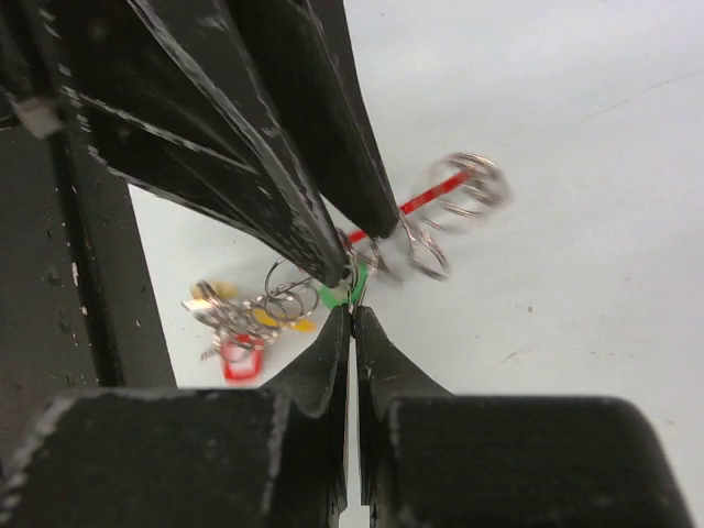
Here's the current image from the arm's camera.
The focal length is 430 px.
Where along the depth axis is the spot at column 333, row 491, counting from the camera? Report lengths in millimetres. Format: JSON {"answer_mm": 65}
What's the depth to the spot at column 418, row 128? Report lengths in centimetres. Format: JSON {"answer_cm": 32.9}
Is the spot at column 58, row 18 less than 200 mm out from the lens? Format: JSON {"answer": true}
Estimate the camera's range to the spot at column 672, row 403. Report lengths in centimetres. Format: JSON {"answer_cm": 31.7}
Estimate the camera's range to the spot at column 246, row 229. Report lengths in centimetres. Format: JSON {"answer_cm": 13.0}
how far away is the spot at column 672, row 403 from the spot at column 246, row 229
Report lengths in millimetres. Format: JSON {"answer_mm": 346}
